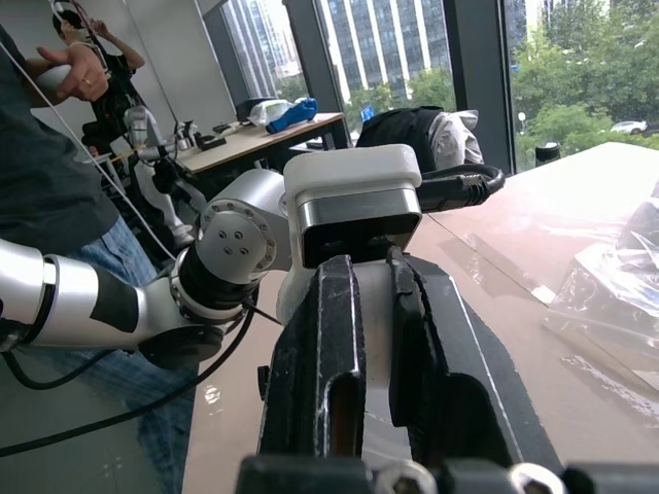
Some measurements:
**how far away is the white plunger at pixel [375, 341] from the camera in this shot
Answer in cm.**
Approximately 8.6 cm.

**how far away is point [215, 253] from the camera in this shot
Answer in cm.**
Approximately 27.8 cm.

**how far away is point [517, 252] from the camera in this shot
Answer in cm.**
Approximately 48.3 cm.

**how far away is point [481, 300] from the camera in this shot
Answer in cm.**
Approximately 42.8 cm.

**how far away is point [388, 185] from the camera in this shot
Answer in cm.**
Approximately 12.8 cm.

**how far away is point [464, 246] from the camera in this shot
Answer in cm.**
Approximately 53.1 cm.

